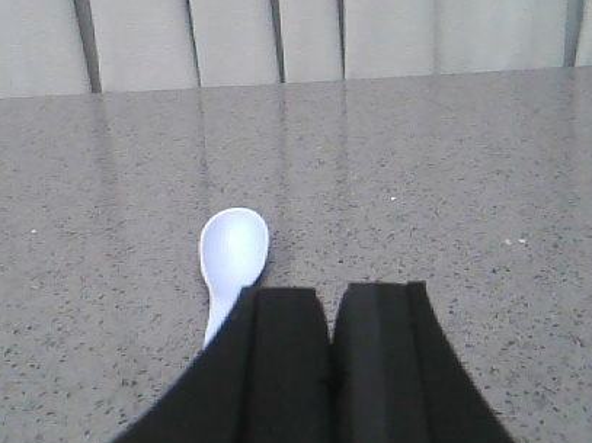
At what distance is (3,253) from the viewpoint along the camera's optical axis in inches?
16.56

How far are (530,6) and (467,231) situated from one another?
0.365 m

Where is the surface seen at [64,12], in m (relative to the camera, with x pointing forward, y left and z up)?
(0.667, 0.215, 0.195)

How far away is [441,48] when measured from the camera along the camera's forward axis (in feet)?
2.318

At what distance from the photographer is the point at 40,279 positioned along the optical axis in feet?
1.284

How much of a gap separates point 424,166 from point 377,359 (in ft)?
1.377

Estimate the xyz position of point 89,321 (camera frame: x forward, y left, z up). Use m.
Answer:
(0.355, 0.098, -0.047)

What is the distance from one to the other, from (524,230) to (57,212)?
0.938ft

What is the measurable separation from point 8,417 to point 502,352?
0.666ft

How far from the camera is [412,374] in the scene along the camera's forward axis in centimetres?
8.8

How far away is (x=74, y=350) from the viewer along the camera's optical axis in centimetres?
33.5

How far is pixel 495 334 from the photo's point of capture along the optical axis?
325mm

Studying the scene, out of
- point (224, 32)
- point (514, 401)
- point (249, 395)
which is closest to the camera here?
point (249, 395)

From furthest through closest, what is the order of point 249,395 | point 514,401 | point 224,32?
point 224,32, point 514,401, point 249,395

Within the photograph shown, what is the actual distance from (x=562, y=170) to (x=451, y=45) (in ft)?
0.883

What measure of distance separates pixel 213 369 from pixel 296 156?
44.5cm

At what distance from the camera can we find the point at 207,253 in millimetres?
379

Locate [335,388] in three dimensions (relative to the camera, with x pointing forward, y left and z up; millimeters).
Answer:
(88, -5, -20)

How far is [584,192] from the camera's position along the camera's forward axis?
44.7 centimetres

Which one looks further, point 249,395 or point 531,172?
point 531,172

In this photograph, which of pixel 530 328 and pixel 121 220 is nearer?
pixel 530 328

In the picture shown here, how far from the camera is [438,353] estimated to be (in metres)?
0.093

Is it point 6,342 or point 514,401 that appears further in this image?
point 6,342
